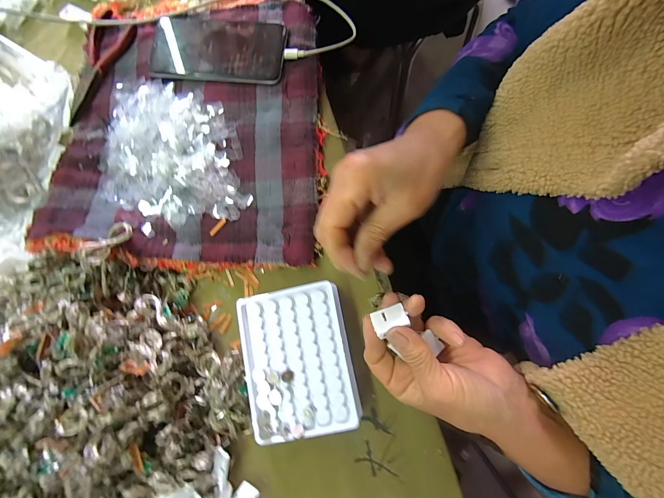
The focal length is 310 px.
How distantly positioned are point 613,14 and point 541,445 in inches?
11.06

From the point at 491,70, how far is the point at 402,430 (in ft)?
1.124

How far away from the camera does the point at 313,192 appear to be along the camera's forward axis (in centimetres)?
33.0

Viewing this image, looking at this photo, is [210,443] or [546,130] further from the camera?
[210,443]

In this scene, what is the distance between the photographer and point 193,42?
1.203 ft

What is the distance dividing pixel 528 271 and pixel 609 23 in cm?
16.9

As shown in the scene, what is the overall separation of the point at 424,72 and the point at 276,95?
1091mm

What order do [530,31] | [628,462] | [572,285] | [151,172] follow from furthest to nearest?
[151,172]
[530,31]
[572,285]
[628,462]

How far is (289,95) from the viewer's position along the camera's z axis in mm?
351

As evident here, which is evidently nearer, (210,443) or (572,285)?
(572,285)

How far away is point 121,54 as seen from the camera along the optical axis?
0.382 meters

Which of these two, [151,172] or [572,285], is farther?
[151,172]

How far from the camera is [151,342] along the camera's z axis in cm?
28.6

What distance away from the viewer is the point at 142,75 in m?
0.373

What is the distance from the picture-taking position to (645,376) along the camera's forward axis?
182 millimetres

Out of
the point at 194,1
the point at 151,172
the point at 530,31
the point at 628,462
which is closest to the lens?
the point at 628,462

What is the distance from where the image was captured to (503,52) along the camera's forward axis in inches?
11.31

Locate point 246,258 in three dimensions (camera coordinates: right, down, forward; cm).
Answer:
(-9.0, 1.0, 32.3)

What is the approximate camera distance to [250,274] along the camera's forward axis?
0.336 m

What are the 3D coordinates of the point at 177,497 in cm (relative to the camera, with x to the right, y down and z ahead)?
(-13.7, 22.0, 27.0)

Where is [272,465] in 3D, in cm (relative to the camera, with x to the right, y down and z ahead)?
(-5.8, 21.0, 29.6)

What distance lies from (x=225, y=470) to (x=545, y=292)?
0.322 m

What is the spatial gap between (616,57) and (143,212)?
41.7 cm
